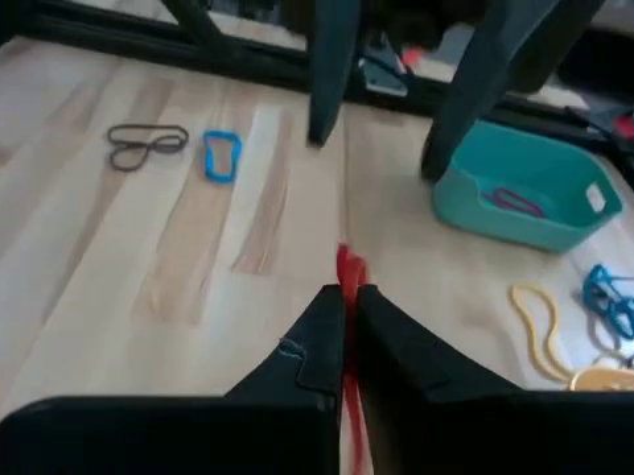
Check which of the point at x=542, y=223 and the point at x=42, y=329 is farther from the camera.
point at x=542, y=223

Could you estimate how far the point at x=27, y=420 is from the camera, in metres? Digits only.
0.034

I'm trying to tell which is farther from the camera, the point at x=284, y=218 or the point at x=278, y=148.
point at x=278, y=148

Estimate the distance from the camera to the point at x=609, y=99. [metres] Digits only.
0.160

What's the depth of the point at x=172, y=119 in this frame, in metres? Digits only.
0.418

